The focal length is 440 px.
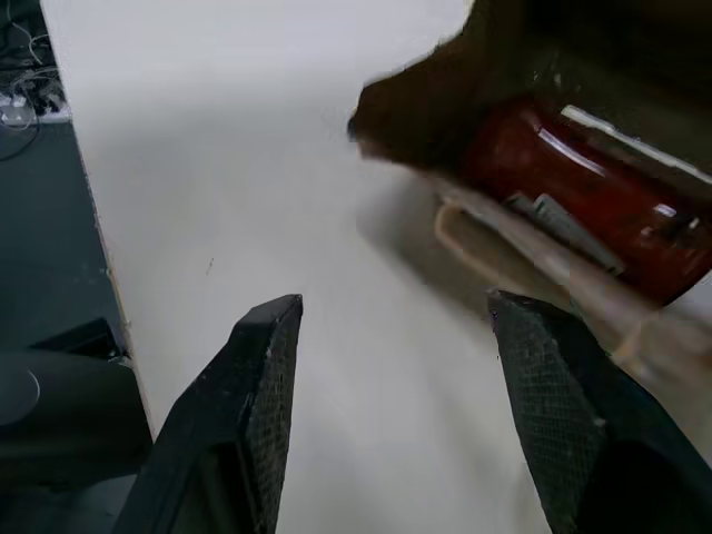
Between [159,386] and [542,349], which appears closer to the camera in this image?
[542,349]

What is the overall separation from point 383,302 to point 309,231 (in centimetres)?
5.5

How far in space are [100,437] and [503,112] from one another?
36.3 centimetres

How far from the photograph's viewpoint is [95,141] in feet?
0.871

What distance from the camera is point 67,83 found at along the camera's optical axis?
301mm

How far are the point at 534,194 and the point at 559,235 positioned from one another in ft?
0.074

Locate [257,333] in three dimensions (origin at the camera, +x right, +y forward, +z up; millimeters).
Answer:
(-16, 75, -11)

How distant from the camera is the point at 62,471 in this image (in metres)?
0.334

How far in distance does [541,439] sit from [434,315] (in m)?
0.128

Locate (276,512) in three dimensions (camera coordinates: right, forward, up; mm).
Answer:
(-13, 76, -42)

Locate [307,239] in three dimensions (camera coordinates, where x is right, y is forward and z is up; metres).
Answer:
(-0.021, 0.225, 0.014)

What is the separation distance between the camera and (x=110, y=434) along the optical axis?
345mm

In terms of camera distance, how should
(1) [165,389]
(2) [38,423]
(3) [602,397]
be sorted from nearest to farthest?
(3) [602,397] < (1) [165,389] < (2) [38,423]

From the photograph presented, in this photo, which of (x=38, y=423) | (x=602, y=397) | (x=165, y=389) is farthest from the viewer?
(x=38, y=423)

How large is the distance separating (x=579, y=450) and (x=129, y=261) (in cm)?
20.7

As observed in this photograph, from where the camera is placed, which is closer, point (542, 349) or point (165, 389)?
point (542, 349)

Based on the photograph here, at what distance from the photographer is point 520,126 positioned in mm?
211

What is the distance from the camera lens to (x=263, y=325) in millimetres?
77

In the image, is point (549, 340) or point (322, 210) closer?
point (549, 340)

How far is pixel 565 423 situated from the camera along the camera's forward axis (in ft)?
0.216

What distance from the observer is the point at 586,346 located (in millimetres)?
71

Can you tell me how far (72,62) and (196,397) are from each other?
1.152 ft

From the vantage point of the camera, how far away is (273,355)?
0.241 feet
